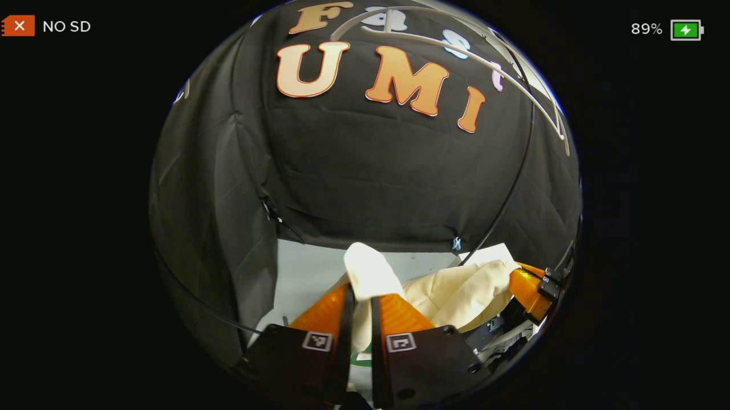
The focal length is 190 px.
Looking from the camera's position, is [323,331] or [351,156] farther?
[351,156]

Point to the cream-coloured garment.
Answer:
(370, 274)

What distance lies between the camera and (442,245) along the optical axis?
131.2 cm

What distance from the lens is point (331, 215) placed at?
1.010 metres

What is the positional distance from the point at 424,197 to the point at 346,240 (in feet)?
1.919

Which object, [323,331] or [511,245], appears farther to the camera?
[511,245]

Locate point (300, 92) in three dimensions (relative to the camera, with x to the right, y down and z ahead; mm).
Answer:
(-242, -497, 530)

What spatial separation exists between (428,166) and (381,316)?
841 millimetres

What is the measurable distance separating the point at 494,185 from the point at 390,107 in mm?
804

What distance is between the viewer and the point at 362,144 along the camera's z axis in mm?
727

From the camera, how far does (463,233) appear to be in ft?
4.011

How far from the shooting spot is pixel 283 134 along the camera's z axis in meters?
0.661

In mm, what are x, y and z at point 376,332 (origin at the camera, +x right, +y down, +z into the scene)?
(5, 66, 66)

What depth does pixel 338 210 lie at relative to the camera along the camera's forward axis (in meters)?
0.989

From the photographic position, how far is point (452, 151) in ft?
2.462

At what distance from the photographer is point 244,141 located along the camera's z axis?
656 mm

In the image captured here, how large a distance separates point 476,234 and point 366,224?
92.2cm

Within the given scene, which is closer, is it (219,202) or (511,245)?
(219,202)
